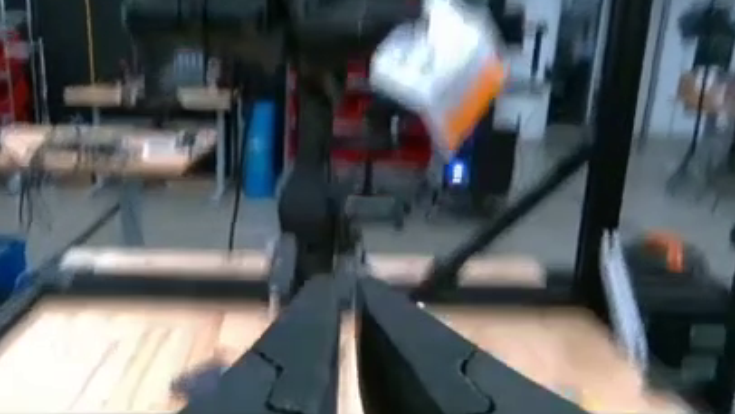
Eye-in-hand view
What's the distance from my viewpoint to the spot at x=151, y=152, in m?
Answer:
2.06 metres
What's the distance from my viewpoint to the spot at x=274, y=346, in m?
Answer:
0.08 metres
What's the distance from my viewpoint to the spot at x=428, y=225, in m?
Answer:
4.01 metres
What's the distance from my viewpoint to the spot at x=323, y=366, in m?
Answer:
0.07 metres
